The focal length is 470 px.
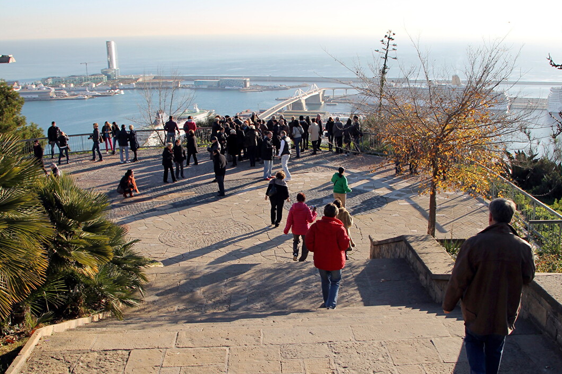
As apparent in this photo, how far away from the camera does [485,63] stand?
922 centimetres

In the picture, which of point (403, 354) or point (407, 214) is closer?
point (403, 354)

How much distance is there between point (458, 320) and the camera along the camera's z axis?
455 centimetres

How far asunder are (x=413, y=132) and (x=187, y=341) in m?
6.36

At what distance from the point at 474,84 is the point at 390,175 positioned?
5919 mm

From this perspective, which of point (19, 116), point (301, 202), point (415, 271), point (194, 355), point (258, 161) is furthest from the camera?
point (19, 116)

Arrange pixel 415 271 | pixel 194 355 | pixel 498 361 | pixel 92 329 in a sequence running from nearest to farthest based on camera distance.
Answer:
pixel 498 361
pixel 194 355
pixel 92 329
pixel 415 271

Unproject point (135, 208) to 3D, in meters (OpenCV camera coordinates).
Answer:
(-3.59, 0.53, 11.75)

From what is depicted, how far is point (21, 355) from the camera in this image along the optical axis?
394cm

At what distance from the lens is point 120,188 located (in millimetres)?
12397

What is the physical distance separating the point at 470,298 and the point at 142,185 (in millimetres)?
11885

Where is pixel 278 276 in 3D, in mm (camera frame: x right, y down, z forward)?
(-36, 1366, 7208)

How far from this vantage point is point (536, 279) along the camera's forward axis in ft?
14.2

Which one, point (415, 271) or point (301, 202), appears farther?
point (301, 202)

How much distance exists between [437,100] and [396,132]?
947 mm

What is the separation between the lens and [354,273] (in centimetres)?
725

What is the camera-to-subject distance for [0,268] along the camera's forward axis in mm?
4044

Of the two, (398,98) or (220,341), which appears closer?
(220,341)

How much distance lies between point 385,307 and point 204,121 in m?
21.5

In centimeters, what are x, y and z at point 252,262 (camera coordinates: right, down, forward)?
(-51, 133, 843)

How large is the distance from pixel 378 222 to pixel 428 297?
181 inches

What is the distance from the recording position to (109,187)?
45.3ft

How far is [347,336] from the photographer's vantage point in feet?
13.8
